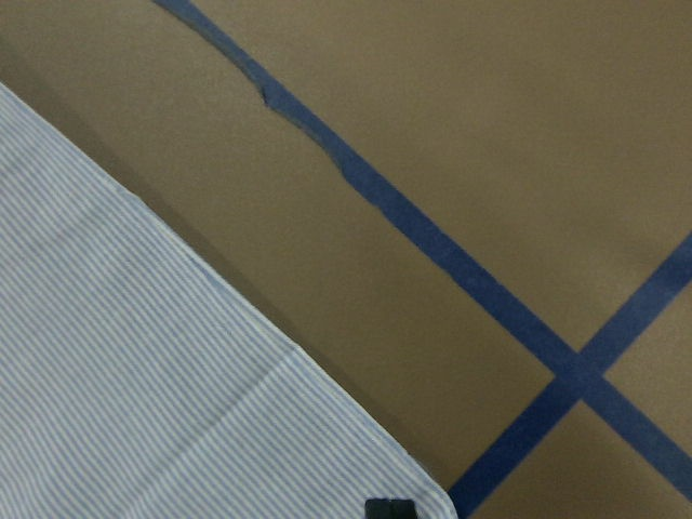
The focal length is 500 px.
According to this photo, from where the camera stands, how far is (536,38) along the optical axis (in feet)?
0.584

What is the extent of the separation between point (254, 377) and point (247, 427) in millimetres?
16

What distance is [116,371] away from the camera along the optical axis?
17.7 centimetres

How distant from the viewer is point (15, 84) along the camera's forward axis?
0.199 m

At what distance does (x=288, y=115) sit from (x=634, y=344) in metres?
0.141

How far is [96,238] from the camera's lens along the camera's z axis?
18.5 cm

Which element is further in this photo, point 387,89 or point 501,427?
point 387,89

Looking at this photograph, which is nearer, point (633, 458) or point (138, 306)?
point (633, 458)

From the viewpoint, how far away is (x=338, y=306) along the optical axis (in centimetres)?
17.3

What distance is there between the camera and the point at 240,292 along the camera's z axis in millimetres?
177

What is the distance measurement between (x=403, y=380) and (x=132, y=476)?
0.316 ft

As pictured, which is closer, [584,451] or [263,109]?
[584,451]

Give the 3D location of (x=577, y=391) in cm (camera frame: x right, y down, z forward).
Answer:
(7.4, 4.3, 16.0)

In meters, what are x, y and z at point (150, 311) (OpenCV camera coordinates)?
(-0.070, 0.019, 0.179)

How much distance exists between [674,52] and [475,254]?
0.099m

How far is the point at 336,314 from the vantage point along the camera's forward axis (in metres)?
0.172

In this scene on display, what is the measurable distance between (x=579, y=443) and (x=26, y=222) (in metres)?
0.211

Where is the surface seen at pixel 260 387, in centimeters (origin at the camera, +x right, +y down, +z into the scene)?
(-2.9, 4.4, 16.8)

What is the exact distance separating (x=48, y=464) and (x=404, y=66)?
18.8cm

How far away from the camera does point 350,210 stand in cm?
17.7

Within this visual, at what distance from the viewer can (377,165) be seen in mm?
178
